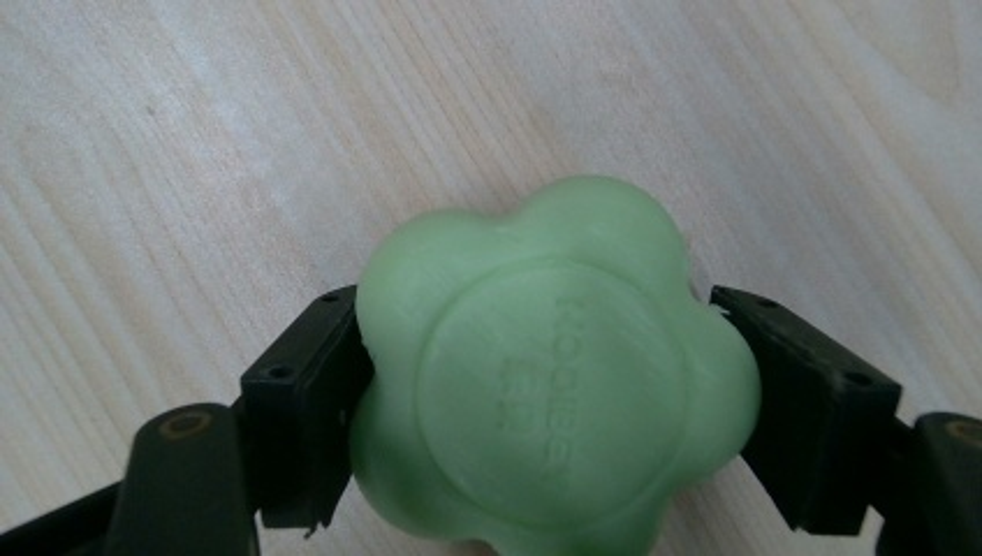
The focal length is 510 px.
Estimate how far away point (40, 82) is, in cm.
10.3
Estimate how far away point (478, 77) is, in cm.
10.4
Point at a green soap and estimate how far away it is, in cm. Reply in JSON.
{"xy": [561, 399], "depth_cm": 7.1}
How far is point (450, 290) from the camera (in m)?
0.073
